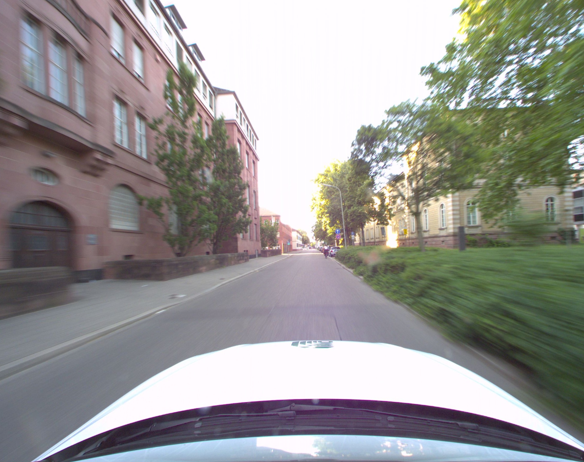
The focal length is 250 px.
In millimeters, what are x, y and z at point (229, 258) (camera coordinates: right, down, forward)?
(-5027, 2251, 21029)

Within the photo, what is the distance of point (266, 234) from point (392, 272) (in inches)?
1401

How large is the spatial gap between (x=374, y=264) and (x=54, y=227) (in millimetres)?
12770

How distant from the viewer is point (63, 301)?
7278 mm

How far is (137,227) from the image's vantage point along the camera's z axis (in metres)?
15.3

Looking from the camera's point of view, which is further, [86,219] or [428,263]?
[86,219]

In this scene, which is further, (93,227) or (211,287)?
(93,227)

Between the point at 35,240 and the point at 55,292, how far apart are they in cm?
454

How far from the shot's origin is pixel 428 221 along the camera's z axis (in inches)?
1539

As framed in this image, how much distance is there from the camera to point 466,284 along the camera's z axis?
13.4 feet

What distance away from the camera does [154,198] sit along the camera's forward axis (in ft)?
47.5

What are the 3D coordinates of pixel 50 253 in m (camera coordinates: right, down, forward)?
(-9.34, 0.90, 10.56)

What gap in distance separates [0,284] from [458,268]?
984cm

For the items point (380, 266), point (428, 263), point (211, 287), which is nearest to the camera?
point (428, 263)

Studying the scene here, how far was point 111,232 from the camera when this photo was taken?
515 inches

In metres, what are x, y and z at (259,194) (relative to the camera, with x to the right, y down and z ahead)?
(-4.68, -5.37, 38.85)

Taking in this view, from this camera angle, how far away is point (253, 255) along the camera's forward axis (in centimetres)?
3258

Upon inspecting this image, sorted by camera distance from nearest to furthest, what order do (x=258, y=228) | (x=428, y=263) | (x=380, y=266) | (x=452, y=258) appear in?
(x=452, y=258), (x=428, y=263), (x=380, y=266), (x=258, y=228)

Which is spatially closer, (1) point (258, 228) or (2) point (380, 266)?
(2) point (380, 266)

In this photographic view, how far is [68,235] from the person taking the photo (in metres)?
11.2

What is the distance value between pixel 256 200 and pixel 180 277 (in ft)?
82.3

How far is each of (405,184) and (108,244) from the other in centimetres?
1592

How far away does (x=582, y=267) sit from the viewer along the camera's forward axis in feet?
10.8
